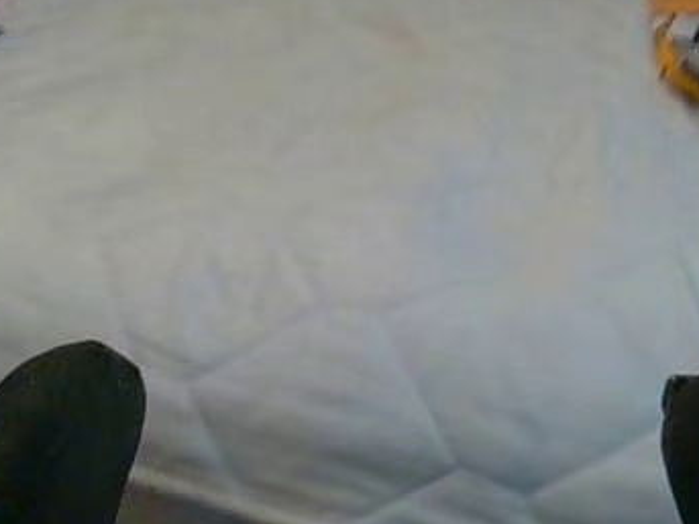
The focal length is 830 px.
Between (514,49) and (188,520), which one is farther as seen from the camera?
(514,49)

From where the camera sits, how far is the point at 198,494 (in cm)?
44.1

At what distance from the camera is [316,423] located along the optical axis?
42.0cm

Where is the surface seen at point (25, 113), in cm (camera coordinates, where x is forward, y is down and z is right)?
(67.1, -11.8, -25.9)

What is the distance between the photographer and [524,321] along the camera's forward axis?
0.425 metres

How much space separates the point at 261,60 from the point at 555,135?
28.8cm

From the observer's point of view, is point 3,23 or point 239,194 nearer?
point 239,194

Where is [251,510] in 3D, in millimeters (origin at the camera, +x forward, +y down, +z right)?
(433, 133, -52)

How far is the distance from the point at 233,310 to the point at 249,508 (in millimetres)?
107

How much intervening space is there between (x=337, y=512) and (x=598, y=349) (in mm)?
155

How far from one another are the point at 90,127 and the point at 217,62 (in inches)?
6.17

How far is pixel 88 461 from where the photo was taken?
8.1 cm

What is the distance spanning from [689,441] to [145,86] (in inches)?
26.44

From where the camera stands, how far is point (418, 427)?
1.337ft

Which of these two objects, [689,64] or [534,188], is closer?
[534,188]

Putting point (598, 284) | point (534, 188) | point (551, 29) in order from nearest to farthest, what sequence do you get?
1. point (598, 284)
2. point (534, 188)
3. point (551, 29)

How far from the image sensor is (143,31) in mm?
838

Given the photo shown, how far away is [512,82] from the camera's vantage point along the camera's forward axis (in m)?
0.673

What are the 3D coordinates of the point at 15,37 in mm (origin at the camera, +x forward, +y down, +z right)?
(844, -223, -334)

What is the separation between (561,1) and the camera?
85.1 cm

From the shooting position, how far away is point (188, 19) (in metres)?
0.864

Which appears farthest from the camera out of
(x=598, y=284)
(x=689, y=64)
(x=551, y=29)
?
(x=551, y=29)

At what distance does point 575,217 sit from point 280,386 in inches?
8.01
